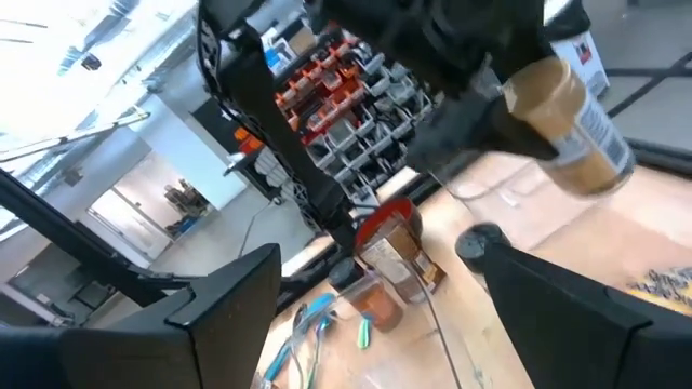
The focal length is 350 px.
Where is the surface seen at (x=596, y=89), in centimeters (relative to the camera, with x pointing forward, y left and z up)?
(191.8, -138.2, 59.8)

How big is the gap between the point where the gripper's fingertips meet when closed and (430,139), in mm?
136

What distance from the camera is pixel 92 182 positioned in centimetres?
474.9

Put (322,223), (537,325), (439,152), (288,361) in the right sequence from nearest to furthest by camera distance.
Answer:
(537,325) < (439,152) < (288,361) < (322,223)

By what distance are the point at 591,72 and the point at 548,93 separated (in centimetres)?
212.1

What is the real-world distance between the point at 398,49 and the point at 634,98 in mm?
2101

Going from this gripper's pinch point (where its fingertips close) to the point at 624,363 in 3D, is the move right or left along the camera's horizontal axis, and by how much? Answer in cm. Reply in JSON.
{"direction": "right", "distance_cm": 3.6}

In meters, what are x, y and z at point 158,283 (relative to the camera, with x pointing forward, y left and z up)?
(0.651, 0.356, -0.164)

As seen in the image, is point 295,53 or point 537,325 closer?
point 537,325

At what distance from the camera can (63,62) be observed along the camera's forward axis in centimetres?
354.9

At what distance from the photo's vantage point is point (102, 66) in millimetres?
3922

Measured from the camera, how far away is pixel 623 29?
7.593ft

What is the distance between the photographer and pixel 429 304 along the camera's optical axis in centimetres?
45.0

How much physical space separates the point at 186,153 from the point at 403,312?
17.211 feet

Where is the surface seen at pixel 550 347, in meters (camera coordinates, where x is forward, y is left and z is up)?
(0.076, -0.045, -0.033)

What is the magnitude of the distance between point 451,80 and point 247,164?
4.27m

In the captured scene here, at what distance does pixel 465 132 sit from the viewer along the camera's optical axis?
21.9cm

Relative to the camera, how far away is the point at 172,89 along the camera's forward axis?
479.4 cm

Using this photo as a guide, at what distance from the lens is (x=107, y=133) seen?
15.298 feet

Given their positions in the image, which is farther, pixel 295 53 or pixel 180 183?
pixel 180 183

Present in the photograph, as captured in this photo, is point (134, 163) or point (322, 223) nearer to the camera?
point (322, 223)

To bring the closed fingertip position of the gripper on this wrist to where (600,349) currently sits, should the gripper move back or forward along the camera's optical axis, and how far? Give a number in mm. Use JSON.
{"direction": "back", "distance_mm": 47}

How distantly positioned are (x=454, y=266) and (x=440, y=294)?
45 mm

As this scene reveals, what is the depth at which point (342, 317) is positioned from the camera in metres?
0.56

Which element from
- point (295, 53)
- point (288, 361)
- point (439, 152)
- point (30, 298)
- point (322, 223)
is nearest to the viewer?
point (439, 152)

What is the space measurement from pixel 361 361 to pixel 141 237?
548.7cm

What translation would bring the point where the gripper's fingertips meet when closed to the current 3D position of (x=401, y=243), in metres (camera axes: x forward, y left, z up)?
(0.323, -0.056, -0.040)
